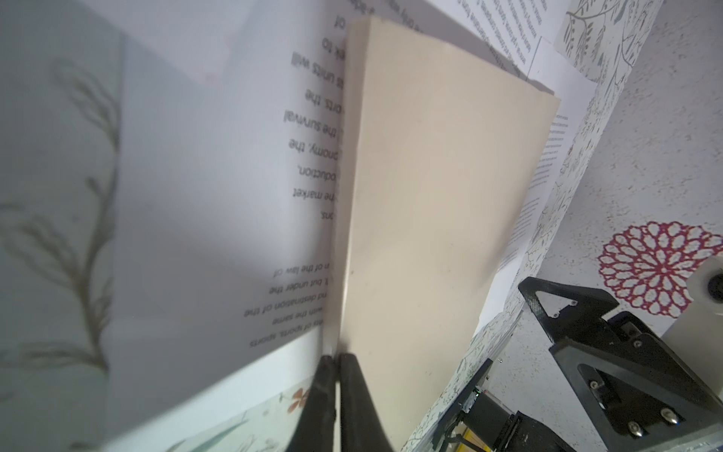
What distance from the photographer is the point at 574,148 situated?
325 millimetres

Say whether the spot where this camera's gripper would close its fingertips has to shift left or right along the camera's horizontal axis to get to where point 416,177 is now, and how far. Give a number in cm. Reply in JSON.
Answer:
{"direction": "right", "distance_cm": 3.0}

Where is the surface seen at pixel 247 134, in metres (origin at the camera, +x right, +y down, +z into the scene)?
(-0.023, -0.020, 0.061)

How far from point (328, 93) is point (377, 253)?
0.058 meters

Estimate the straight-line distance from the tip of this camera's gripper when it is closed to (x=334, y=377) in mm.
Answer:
15

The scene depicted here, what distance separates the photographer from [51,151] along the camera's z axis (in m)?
0.043

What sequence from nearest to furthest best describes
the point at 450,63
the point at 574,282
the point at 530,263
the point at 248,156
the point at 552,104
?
the point at 248,156 < the point at 450,63 < the point at 552,104 < the point at 530,263 < the point at 574,282

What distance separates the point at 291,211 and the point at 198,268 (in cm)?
2.8

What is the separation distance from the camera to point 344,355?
0.090 meters

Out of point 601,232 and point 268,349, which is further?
point 601,232

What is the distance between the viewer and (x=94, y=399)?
6.0 centimetres

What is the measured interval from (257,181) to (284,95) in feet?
0.070

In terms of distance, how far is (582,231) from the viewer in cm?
54.3

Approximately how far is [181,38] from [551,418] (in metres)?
0.951

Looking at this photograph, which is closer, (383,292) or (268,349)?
(268,349)

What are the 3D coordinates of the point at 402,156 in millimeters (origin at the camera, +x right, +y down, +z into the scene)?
(21, -22, 88)

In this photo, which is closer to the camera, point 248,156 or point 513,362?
point 248,156

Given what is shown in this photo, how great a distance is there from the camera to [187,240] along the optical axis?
0.061 m

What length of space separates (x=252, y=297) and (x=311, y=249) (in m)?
0.023

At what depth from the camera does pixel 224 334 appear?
0.254 ft

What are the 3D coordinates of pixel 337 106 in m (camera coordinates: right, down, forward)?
(-0.001, -0.031, 0.072)

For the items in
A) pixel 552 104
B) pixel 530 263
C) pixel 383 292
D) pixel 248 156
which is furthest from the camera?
pixel 530 263

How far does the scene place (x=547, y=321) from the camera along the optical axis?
0.806 ft

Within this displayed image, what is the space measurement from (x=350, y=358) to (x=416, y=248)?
5.4 cm

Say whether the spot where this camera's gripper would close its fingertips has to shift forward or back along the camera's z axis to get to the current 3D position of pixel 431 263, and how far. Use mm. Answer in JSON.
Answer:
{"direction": "forward", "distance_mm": 39}

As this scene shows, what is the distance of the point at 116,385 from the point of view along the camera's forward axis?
0.063m

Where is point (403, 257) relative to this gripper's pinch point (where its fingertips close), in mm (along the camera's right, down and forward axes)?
(28, -37, 19)
